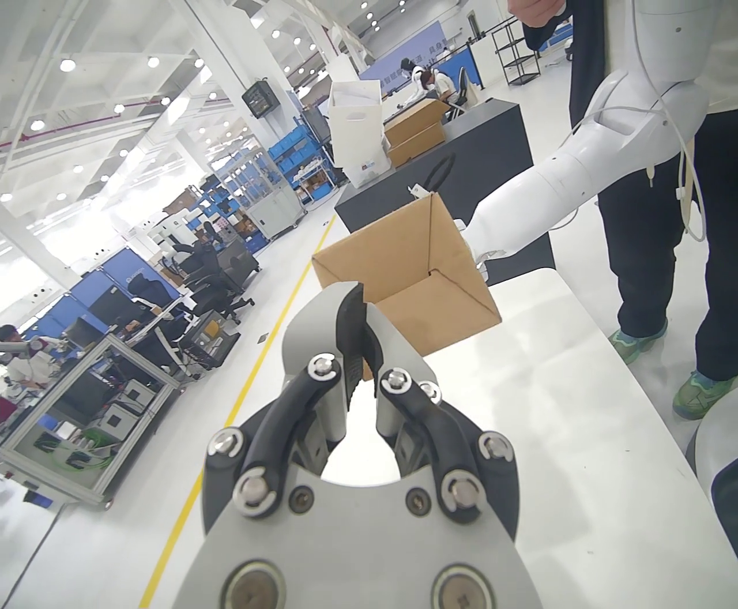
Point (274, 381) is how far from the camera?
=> ~2094 millimetres
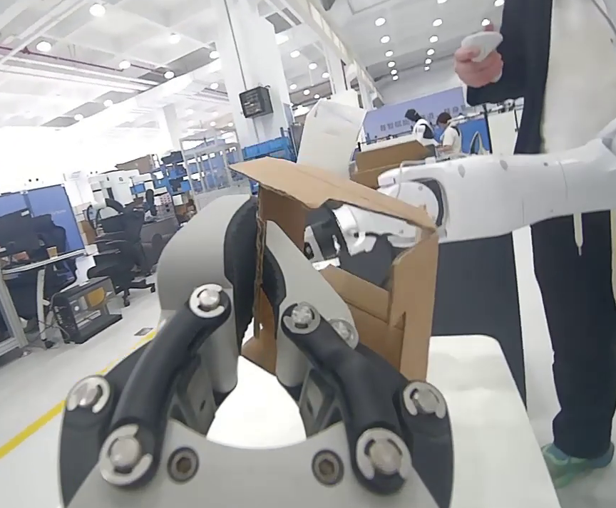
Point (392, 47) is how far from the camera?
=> ~7982 millimetres
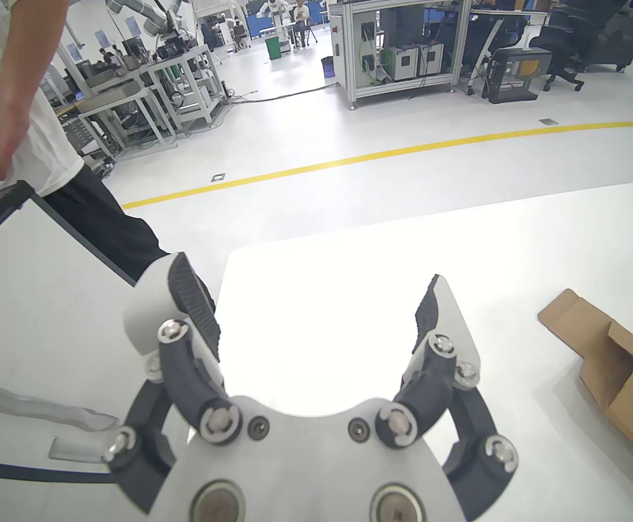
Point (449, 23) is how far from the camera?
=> ~2334 millimetres
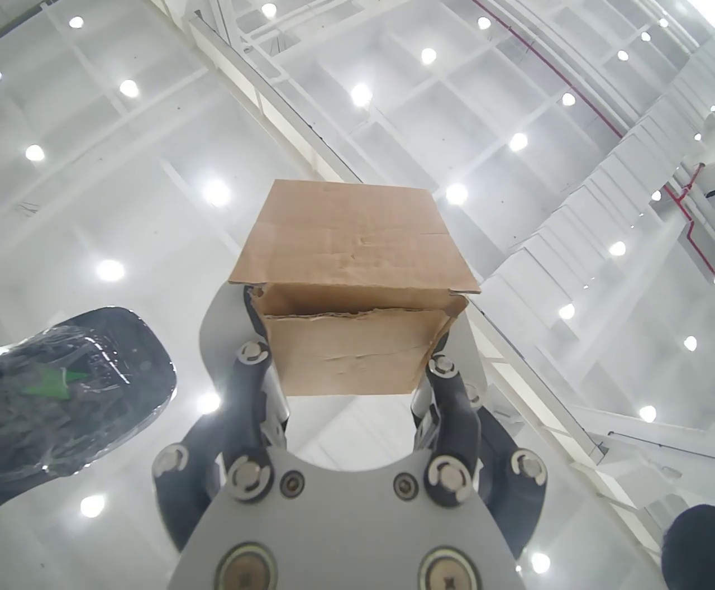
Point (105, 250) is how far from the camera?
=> ~5541 millimetres
